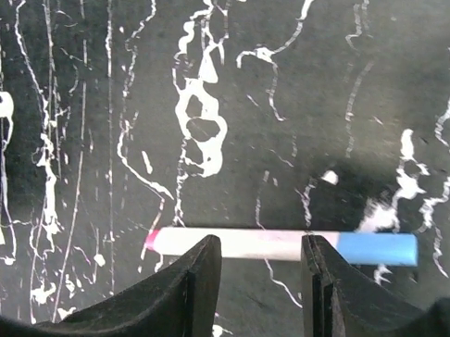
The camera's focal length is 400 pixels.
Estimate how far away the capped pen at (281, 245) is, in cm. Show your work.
Actual size ≈ 1.3 cm
Opposite edges: (281, 259), (282, 229)
Size in pixels = √((282 − 281)² + (259 − 229)²) = 30 px
Distance from the camera = focal length × actual size ÷ size in pixels = 400 × 1.3 ÷ 30 = 17.3 cm
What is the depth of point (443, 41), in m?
0.142
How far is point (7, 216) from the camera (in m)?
0.235
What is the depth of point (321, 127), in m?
0.163
